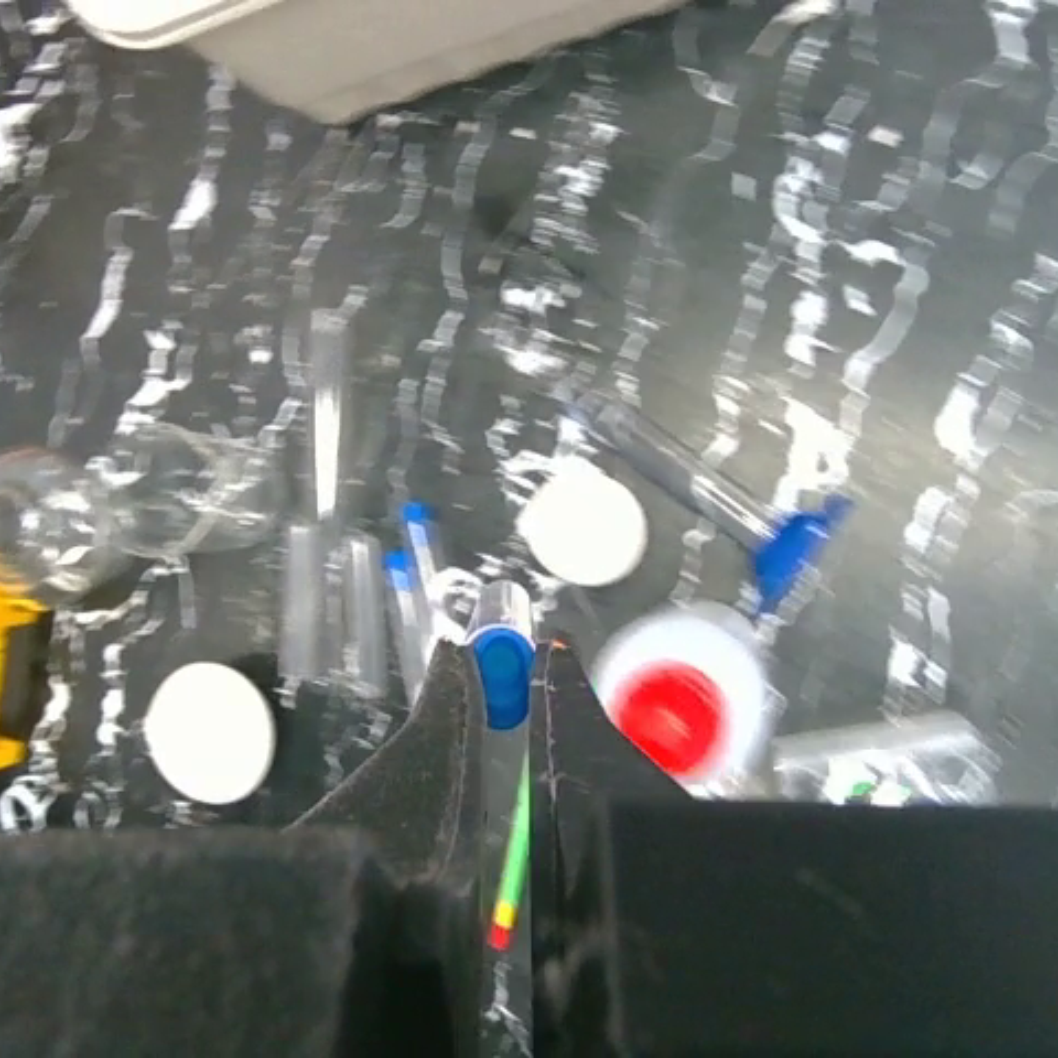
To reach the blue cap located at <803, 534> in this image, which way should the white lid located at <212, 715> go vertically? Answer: Up
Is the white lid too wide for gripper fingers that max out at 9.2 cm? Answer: No
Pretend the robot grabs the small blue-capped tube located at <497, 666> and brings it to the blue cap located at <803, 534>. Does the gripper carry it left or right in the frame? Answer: Right
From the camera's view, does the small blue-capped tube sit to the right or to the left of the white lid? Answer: Right
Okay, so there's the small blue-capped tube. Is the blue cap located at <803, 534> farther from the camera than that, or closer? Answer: Farther
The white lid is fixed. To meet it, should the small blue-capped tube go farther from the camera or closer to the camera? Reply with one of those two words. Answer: Farther
